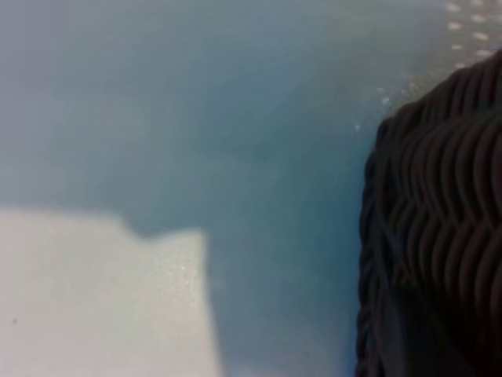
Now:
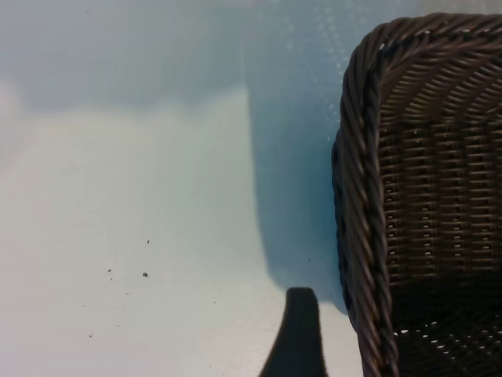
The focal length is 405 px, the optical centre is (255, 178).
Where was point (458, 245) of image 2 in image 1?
out of view
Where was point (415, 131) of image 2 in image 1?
out of view
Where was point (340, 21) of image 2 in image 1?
out of view
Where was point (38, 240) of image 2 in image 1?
out of view
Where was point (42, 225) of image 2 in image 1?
out of view
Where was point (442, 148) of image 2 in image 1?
out of view
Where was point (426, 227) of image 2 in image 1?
out of view
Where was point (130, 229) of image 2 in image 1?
out of view
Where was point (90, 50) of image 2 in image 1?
out of view
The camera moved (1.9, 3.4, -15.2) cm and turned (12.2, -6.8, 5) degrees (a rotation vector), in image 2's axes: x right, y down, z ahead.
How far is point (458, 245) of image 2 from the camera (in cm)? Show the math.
In image 1: out of view, so can't triangulate
Depth by eye ≈ 32.9 cm
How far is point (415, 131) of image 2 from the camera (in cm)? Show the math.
In image 1: out of view, so can't triangulate
Depth by eye ≈ 31.4 cm
